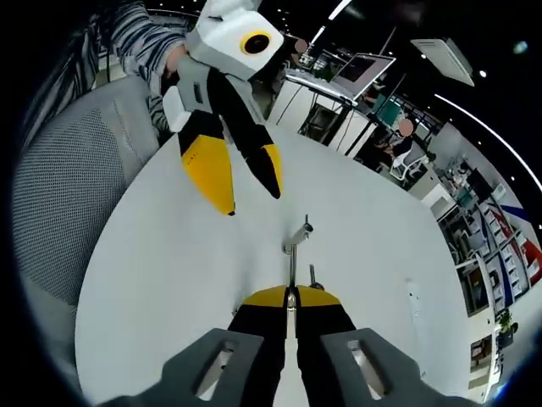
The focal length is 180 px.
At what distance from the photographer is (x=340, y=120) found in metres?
0.746

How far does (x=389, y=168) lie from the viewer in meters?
2.092

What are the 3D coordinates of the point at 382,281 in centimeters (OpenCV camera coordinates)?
(19.9, 14.4, 29.6)

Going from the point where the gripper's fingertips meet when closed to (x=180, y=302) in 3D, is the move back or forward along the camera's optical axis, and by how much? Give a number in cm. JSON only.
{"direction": "forward", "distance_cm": 3.2}

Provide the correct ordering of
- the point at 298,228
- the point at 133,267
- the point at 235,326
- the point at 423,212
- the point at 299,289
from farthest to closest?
the point at 423,212 > the point at 298,228 > the point at 133,267 > the point at 299,289 > the point at 235,326

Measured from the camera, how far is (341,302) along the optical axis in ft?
0.777

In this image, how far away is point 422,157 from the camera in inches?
74.58

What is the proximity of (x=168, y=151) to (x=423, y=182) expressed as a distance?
3712 millimetres

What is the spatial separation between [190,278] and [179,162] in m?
0.209

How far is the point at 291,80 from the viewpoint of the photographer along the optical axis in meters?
0.464

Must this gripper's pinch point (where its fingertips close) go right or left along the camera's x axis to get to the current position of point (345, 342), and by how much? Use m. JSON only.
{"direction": "right", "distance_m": 0.018}

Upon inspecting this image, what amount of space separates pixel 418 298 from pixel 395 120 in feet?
5.557

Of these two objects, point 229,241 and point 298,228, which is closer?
point 229,241

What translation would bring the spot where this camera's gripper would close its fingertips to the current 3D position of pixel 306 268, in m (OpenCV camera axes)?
(0.033, 0.027, 0.129)

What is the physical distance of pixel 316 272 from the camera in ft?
0.838

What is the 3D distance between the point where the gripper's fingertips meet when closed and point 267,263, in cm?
11.3

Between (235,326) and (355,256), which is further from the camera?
(355,256)

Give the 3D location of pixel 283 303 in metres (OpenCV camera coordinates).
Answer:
(0.001, 0.050, 0.085)

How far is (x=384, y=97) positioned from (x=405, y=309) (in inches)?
72.95

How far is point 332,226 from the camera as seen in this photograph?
0.334 m

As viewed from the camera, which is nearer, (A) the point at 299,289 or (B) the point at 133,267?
(A) the point at 299,289

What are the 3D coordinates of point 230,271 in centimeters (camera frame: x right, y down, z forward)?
(-6.3, 7.8, 20.7)

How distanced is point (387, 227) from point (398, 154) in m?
2.092

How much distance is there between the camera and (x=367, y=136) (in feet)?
6.216

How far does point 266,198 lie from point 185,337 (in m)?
0.246

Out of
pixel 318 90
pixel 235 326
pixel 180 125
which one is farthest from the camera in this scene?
pixel 318 90

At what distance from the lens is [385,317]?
243mm
